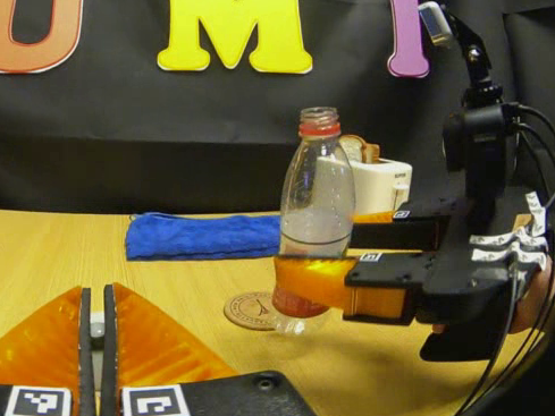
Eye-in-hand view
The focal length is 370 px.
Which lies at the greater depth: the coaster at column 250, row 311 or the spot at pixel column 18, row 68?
spot at pixel column 18, row 68
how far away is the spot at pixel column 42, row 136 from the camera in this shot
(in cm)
58.4
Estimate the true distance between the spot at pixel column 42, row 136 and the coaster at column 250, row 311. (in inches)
21.8
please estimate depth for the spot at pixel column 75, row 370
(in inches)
3.3
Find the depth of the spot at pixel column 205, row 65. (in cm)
67.3
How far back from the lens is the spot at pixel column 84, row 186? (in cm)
65.5
